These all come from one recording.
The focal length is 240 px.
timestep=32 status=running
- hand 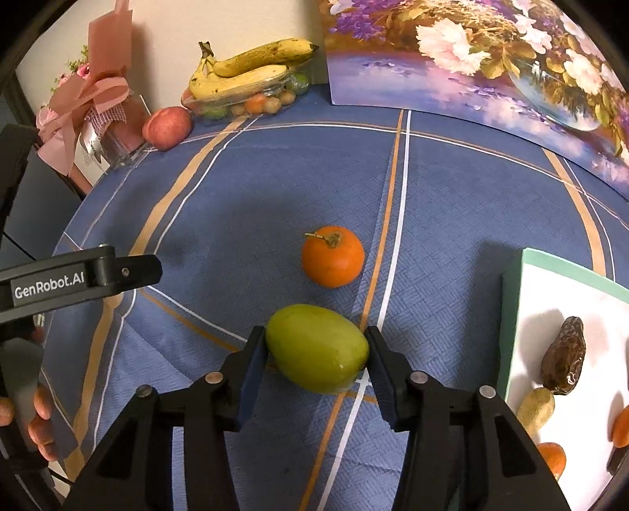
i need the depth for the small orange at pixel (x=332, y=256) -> Approximately 12.7 centimetres.
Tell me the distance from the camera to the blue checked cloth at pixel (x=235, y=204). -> Approximately 19.5 centimetres.
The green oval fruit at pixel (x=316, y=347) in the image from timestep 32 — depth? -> Approximately 9.4 centimetres.
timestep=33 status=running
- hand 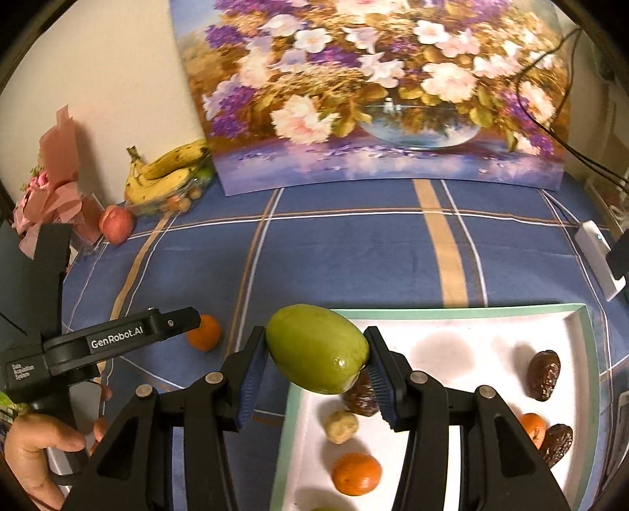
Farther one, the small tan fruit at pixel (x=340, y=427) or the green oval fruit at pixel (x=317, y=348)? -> The small tan fruit.
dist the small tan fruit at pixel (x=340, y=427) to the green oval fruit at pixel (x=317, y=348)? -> Approximately 9.5 centimetres.
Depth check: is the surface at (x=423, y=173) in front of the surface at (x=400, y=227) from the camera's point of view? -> No.
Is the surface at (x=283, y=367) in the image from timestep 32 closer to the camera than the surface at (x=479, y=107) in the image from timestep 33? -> Yes.
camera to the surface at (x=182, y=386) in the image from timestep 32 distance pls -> Approximately 13.1 centimetres.
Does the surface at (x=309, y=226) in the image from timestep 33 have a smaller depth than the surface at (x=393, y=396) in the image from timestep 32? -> No.
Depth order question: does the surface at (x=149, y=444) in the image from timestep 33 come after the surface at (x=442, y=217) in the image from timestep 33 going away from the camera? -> No.
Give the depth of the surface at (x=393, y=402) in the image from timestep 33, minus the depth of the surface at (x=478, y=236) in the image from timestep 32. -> -7.2 centimetres.
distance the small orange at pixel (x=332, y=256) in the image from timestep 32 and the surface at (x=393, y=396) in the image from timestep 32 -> Approximately 7.8 centimetres.
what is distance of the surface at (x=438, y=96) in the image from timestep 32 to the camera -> Approximately 20.3 centimetres.
